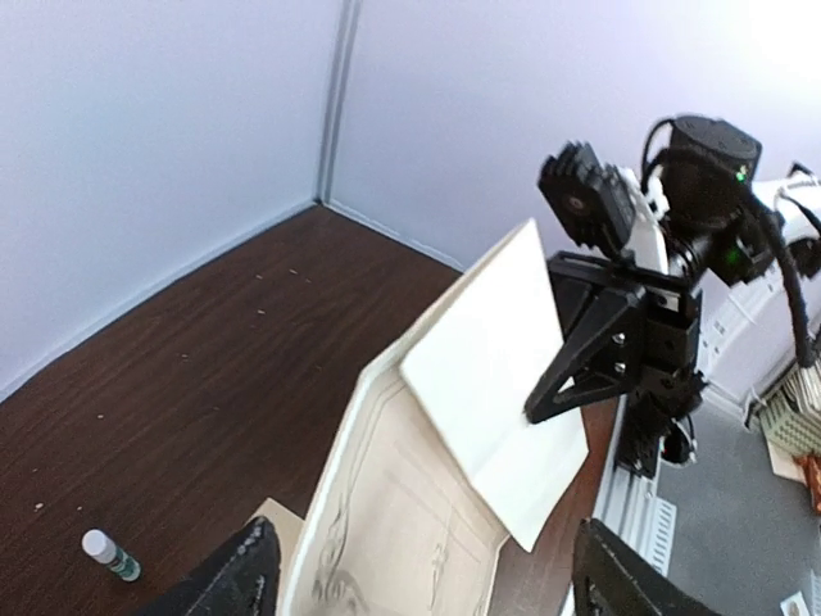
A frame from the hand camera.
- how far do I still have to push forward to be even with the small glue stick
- 8.9 centimetres
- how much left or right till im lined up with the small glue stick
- Left by 26.8 centimetres
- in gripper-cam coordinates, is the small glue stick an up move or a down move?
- Down
